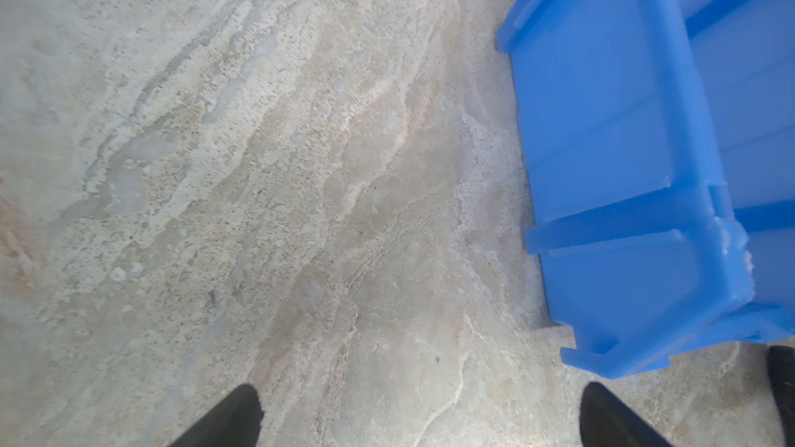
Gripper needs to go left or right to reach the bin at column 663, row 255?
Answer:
right
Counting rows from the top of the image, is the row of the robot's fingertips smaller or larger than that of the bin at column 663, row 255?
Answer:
larger
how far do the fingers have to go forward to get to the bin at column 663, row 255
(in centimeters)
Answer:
4.5 cm
